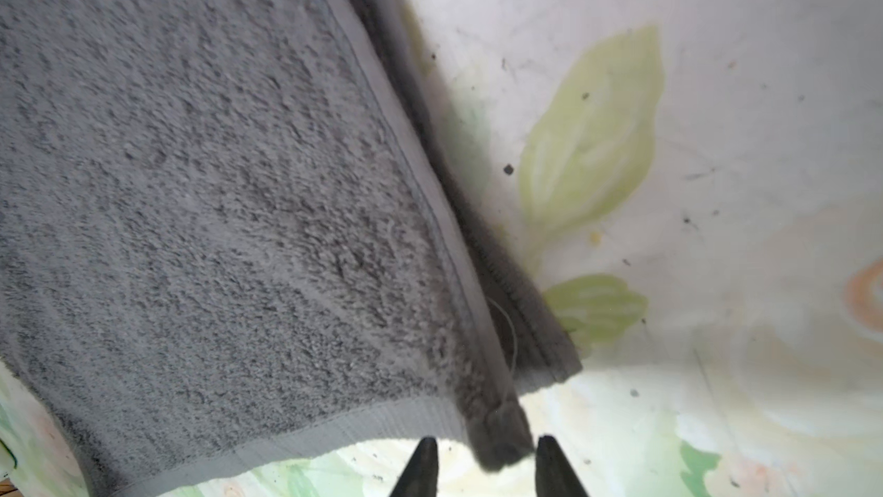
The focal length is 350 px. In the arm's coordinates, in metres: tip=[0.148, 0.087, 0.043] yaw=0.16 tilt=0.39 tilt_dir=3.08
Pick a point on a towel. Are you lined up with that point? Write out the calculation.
Towel: pixel (243, 306)
Where the gripper would land: (518, 374)
Error right in the picture ≈ -0.107 m
Error up in the picture ≈ 0.013 m
Picture right, in the arm's axes = (cos(yaw), sin(yaw)) = (cos(0.16), sin(0.16)) = (0.987, 0.159)
Picture up, in the arm's axes = (-sin(yaw), cos(yaw)) = (-0.159, 0.987)
Move = error right × picture right + error up × picture up = -0.107 × (0.987, 0.159) + 0.013 × (-0.159, 0.987) = (-0.108, -0.004) m
Goal = tip + move = (0.148, 0.087) + (-0.108, -0.004) = (0.040, 0.083) m
Distance to move = √((-0.108)² + (-0.004)²) = 0.108 m
Lined up (within 0.02 m)? 0.108 ≥ 0.02, so no
